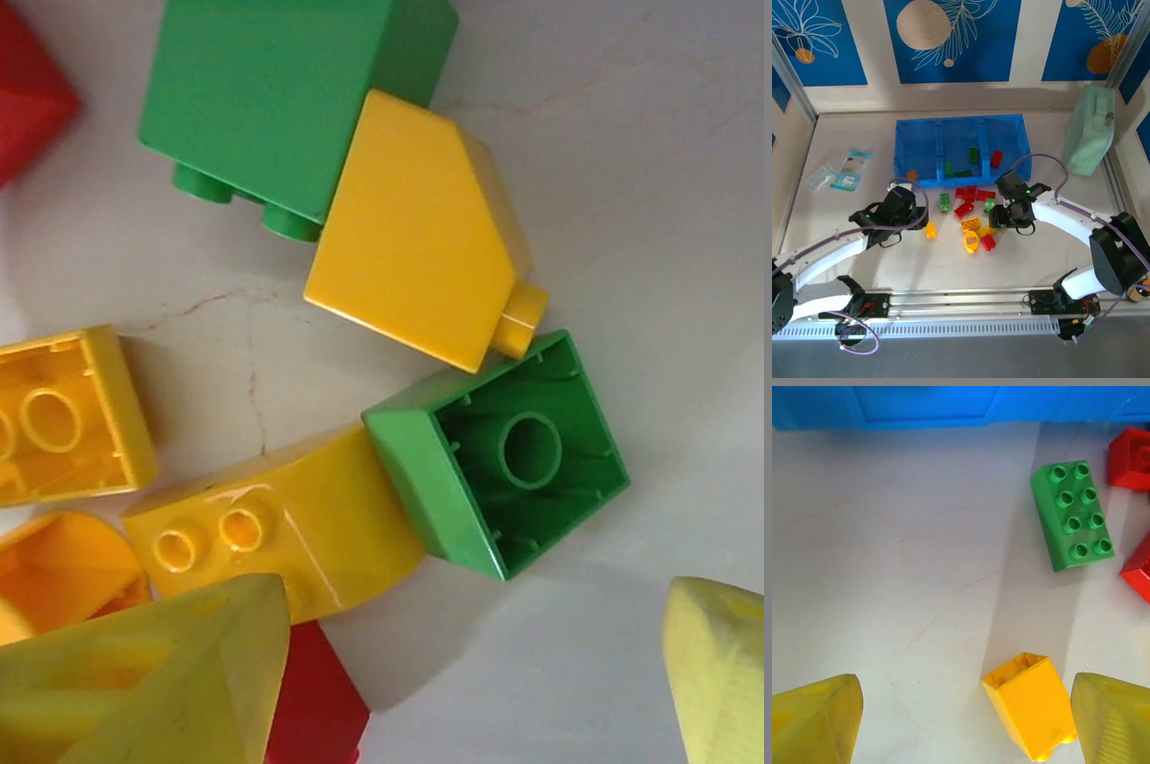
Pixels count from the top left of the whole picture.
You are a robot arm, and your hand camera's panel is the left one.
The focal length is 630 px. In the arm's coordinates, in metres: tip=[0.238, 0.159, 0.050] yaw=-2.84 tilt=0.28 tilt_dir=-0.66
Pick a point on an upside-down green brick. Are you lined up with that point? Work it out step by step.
Upside-down green brick: at (505, 454)
Where the gripper would land: (485, 577)
Error right in the image: about 0.002 m
Error up in the image: about 0.015 m
Image right, in the arm's axes = (cos(yaw), sin(yaw)) = (cos(-2.84), sin(-2.84)) = (-0.955, -0.297)
Image up, in the arm's axes = (-sin(yaw), cos(yaw)) = (0.297, -0.955)
Move = error right * image right + error up * image up = 0.002 * (-0.955, -0.297) + 0.015 * (0.297, -0.955) = (0.003, -0.015) m
Target = tip + move = (0.238, 0.159) + (0.003, -0.015) = (0.241, 0.144) m
Length of the move = sqrt(0.003^2 + (-0.015)^2) = 0.015 m
Lined up (within 0.02 m)? 0.015 < 0.02, so yes
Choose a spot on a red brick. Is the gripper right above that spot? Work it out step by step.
Red brick: at (324, 711)
Where the gripper would land: (485, 577)
Error right in the image: about -0.037 m
Error up in the image: about -0.047 m
Image right, in the arm's axes = (cos(yaw), sin(yaw)) = (cos(-2.84), sin(-2.84)) = (-0.955, -0.297)
Image up, in the arm's axes = (-sin(yaw), cos(yaw)) = (0.297, -0.955)
Move = error right * image right + error up * image up = -0.037 * (-0.955, -0.297) + (-0.047) * (0.297, -0.955) = (0.021, 0.056) m
Target = tip + move = (0.238, 0.159) + (0.021, 0.056) = (0.259, 0.215) m
Length of the move = sqrt(0.021^2 + 0.056^2) = 0.060 m
Lined up (within 0.02 m)? 0.060 >= 0.02, so no
